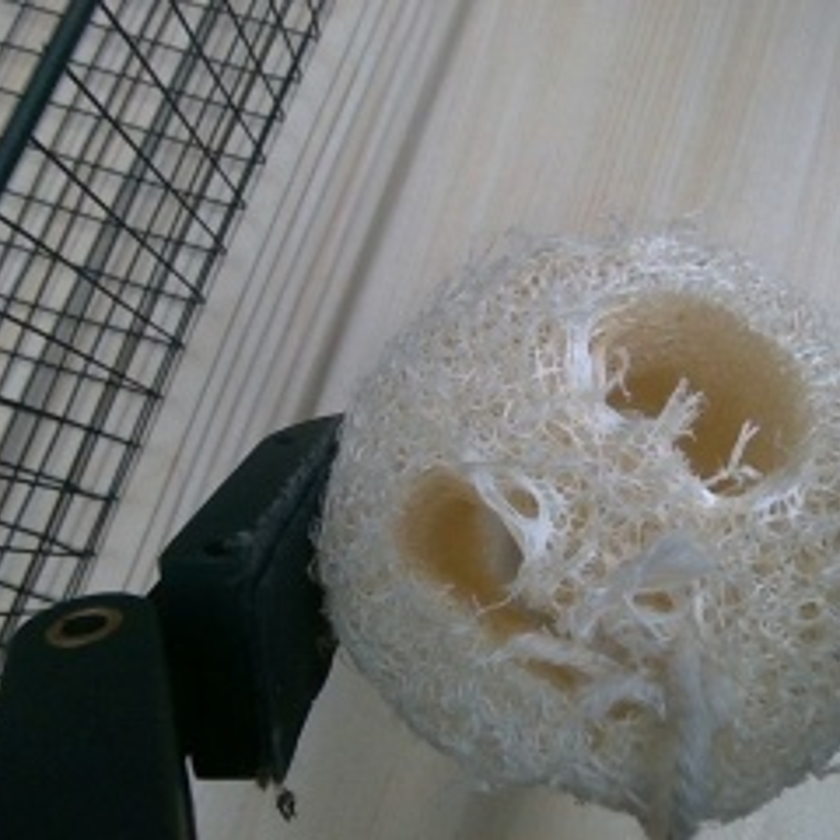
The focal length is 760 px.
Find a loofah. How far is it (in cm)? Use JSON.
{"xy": [614, 505], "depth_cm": 7.2}
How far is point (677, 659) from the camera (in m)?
0.07
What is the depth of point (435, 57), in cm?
20.6
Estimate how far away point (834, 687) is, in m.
0.07
